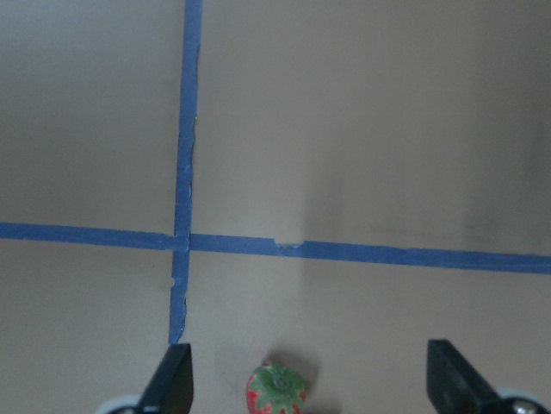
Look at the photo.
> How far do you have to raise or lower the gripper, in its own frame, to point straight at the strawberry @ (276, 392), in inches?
down by 1.6
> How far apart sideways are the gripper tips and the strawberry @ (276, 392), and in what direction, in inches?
left by 0.5
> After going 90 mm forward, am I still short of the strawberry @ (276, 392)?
no
